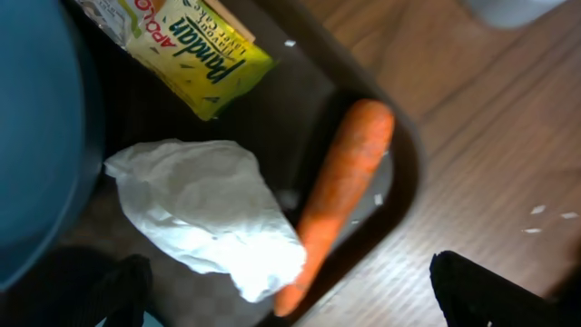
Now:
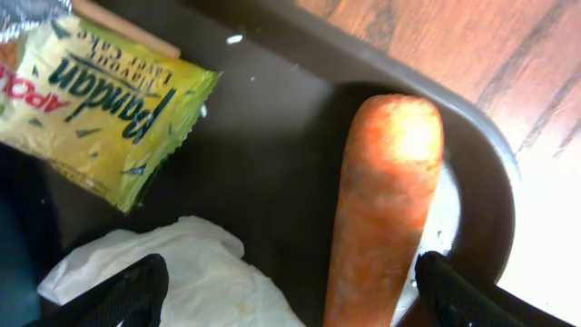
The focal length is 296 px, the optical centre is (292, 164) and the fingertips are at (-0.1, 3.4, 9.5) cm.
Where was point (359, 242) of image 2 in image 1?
[335, 174]
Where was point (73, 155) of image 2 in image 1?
[175, 77]
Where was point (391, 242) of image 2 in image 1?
[354, 177]
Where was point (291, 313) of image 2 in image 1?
[281, 211]
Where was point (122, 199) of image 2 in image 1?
[202, 113]
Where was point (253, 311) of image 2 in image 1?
[258, 206]
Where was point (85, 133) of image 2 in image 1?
[184, 66]
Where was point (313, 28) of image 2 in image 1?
[340, 53]
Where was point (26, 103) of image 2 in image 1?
[152, 36]
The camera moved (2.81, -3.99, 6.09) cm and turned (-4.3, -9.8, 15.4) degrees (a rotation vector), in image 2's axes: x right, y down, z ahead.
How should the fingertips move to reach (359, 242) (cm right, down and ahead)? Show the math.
Match in image 1: (335, 174)
Lens distortion: small
Corrected for the turn = (335, 174) rotated by (4.3, 9.8, -15.4) degrees = (386, 133)
Parallax in y = 133 − 242 = -109 px
Pixels from centre = 133 − 164 = -31 px
Depth = (focal length × move down − pixels from centre × move ahead) / parallax = (296 × (-3.99) − (-31) × 6.09) / (-109) = (-1181.04 − (-188.79)) / (-109) = -992.25 / (-109) = 9.1 cm
Right of the camera = (x − centre x) × depth / focal length = (359 − 292) × 9.1 / 296 = 2.1 cm
Down from the camera = (y − centre y) × depth / focal length = (242 − 164) × 9.1 / 296 = 2.4 cm
From the fingertips = (right, down, depth) − fingertips = (2.1, 2.4, 9.1) − (-0.1, 3.4, 9.5) = (2.2, -1.0, -0.4) cm
Would closing now pinch that exact spot? maybe
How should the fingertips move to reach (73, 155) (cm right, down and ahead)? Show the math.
Match in image 1: (175, 77)
Lens distortion: small
Corrected for the turn = (175, 77) rotated by (4.3, 9.8, -15.4) degrees = (207, 85)
Parallax in x = 207 − 73 = 134 px
Pixels from centre = 207 − 292 = -85 px
Depth = (focal length × move right − pixels from centre × move ahead) / parallax = (296 × 2.81 − (-85) × 6.09) / 134 = (831.76 − (-517.65)) / 134 = 1349.41 / 134 = 10.1 cm
Right of the camera = (x − centre x) × depth / focal length = (73 − 292) × 10.1 / 296 = -7.5 cm
Down from the camera = (y − centre y) × depth / focal length = (155 − 164) × 10.1 / 296 = -0.3 cm
From the fingertips = (right, down, depth) − fingertips = (-7.5, -0.3, 10.1) − (-0.1, 3.4, 9.5) = (-7.4, -3.7, 0.6) cm
Would closing now pinch that exact spot? no
